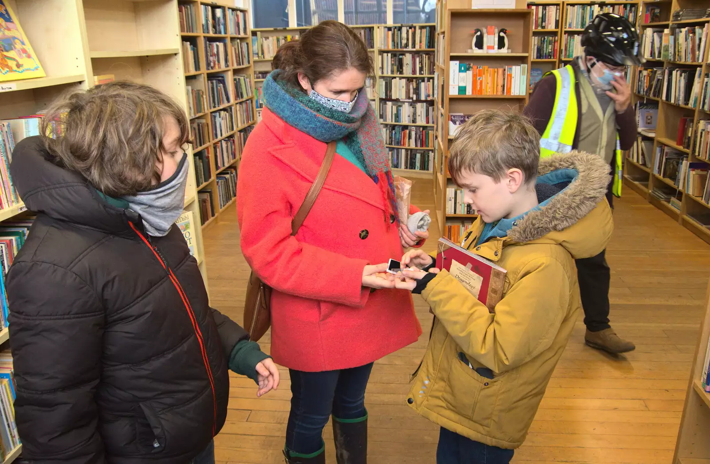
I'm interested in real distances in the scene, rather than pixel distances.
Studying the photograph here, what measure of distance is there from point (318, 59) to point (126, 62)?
1.90 meters

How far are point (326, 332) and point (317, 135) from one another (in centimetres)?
52

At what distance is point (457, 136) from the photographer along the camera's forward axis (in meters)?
1.35

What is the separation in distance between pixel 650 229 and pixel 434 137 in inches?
99.8

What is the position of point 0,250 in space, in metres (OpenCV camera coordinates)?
(-1.02, 0.05, 1.58)

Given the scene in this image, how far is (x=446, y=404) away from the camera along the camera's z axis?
1.43 meters

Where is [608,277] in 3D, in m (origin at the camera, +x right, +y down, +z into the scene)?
(1.25, 0.23, 2.71)

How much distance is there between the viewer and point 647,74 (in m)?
6.04

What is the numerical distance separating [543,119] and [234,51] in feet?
15.6

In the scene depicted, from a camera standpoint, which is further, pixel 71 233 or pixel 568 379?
pixel 568 379

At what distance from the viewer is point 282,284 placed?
1377 mm

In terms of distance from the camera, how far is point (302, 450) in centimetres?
160

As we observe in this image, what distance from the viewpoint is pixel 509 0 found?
412 centimetres

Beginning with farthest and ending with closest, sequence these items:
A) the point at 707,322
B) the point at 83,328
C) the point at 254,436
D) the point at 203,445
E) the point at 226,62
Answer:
the point at 226,62 > the point at 254,436 > the point at 707,322 > the point at 203,445 > the point at 83,328

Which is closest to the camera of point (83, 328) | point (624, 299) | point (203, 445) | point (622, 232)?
point (83, 328)

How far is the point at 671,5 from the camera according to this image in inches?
229

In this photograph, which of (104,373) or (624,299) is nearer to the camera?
(104,373)

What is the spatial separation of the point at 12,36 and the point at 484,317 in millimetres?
1663

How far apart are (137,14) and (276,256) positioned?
2.10 m

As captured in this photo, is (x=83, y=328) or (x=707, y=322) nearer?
(x=83, y=328)

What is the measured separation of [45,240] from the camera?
3.15 feet

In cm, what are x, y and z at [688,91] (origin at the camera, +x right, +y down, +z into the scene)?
(304, -129, 501)

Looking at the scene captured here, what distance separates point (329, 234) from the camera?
56.7 inches
